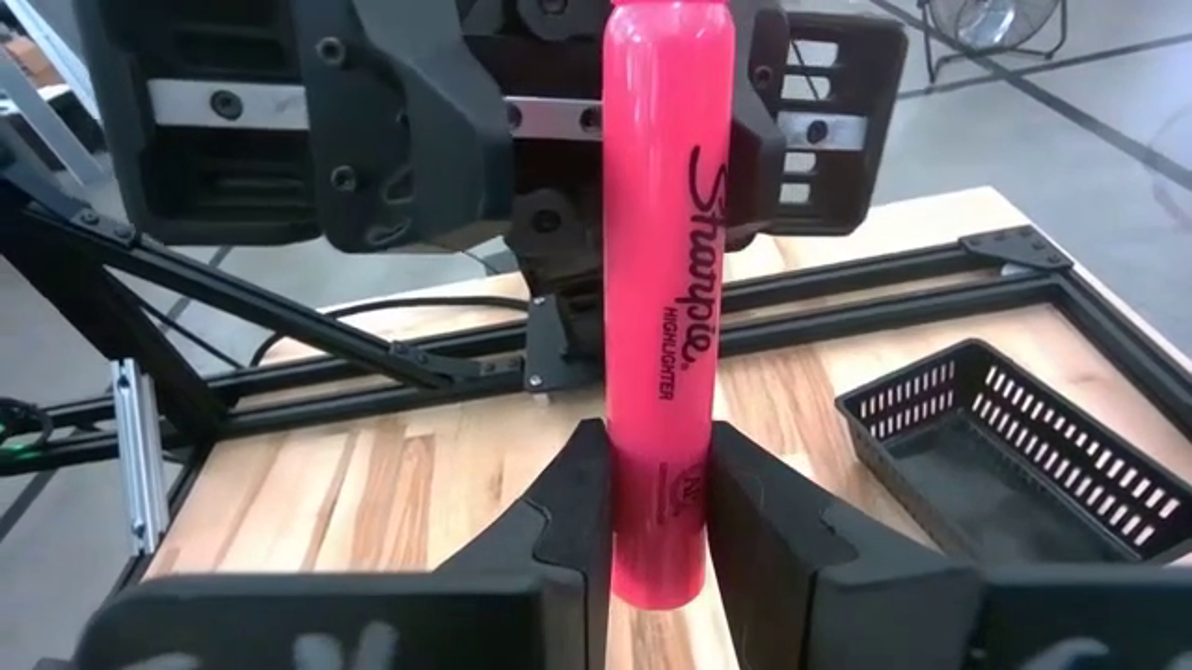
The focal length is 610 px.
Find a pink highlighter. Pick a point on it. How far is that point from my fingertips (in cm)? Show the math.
Where the fingertips would meet: at (656, 440), depth ≈ 10.9 cm
Pink highlighter: at (667, 36), depth ≈ 7.2 cm
Ahead = object depth - fingertip depth = 7.2 - 10.9 = -3.7 cm
Right of the fingertips ≈ -0.2 cm
Down from the fingertips ≈ -5.5 cm
Straight-line distance = √(ahead² + right² + down²) = √((-3.7)² + (-0.2)² + (-5.5)²) = 6.6 cm
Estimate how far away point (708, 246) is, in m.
0.08
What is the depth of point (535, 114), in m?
0.14
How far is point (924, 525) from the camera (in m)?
0.36
